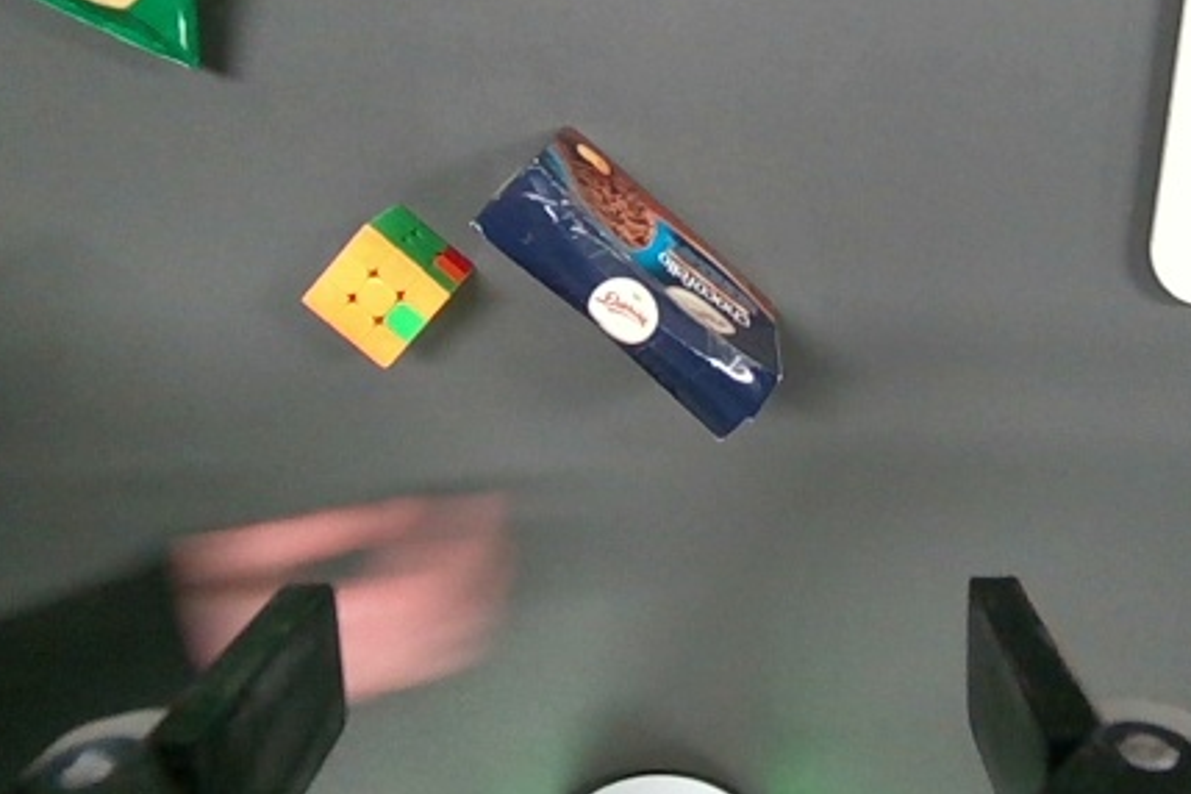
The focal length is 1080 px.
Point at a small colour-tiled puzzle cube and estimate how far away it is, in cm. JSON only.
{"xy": [362, 306], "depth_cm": 53.3}
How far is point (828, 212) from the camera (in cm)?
56.0
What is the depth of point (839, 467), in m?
0.60
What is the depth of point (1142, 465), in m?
0.60
